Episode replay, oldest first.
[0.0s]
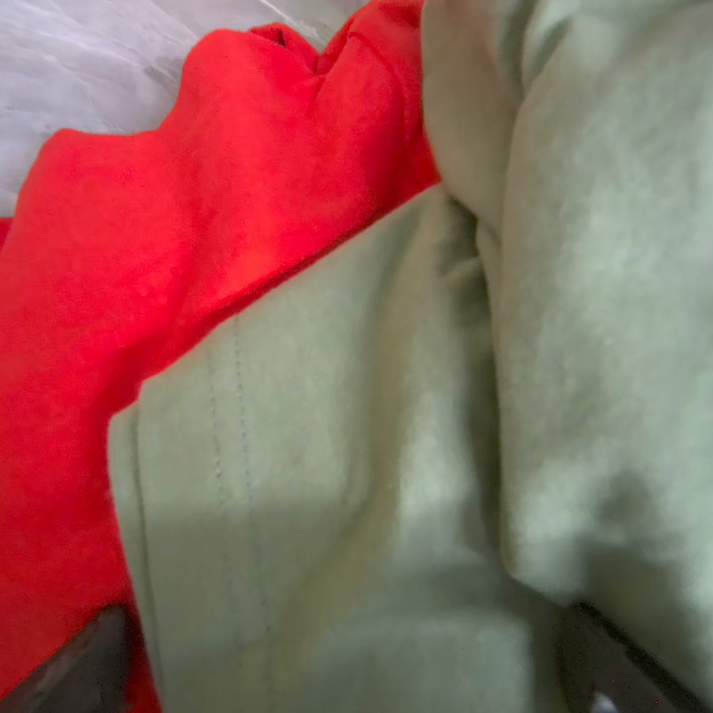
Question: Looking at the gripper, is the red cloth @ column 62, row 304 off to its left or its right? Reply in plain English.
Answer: The answer is left.

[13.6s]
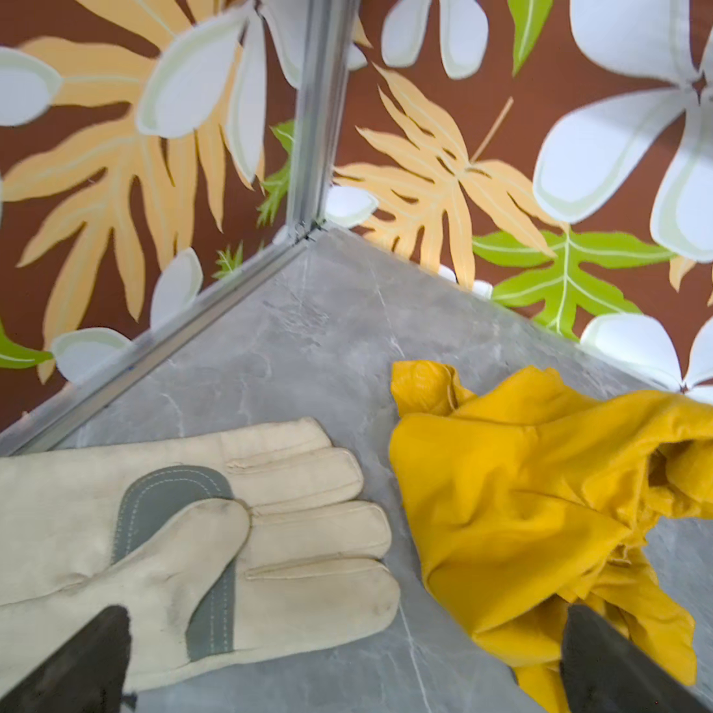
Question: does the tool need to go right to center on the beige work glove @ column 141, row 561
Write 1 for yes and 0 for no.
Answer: 0

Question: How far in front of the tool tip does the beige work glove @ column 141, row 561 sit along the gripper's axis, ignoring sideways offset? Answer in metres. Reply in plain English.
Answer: The beige work glove @ column 141, row 561: 0.11 metres.

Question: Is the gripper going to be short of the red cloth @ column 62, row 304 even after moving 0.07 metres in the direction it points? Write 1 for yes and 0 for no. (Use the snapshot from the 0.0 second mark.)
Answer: 0

